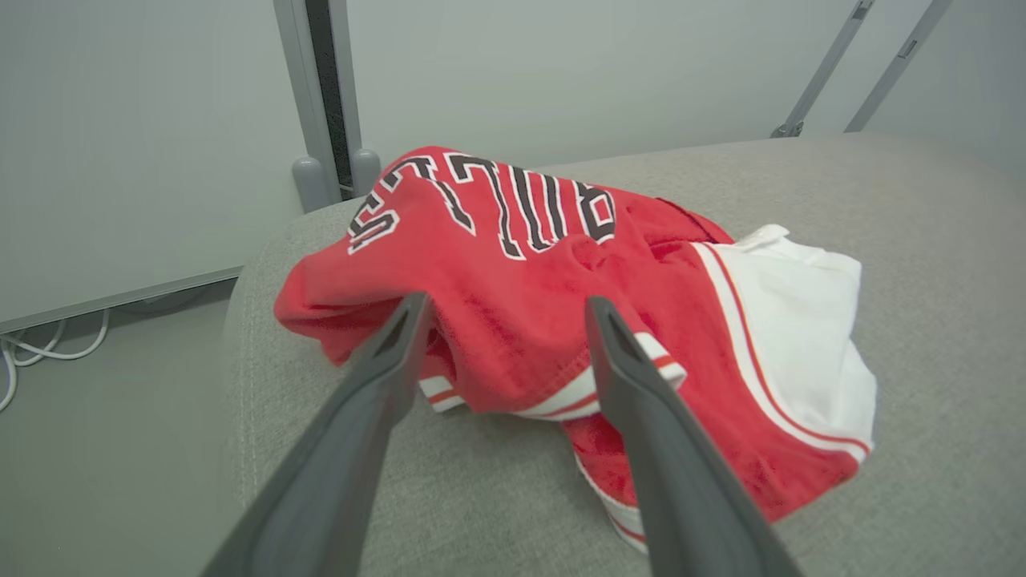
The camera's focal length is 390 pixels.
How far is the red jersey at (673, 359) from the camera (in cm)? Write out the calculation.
True span ≈ 22.3 cm
Opposite edges: (378, 179), (856, 472)
Span in the image = √((856 - 378)² + (472 - 179)²) = 561 px
Depth = focal length × true span / span in the image = 390 × 22.3 / 561 = 15.5 cm
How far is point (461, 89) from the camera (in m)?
0.564
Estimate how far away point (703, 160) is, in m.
0.405
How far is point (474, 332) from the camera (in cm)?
12.0
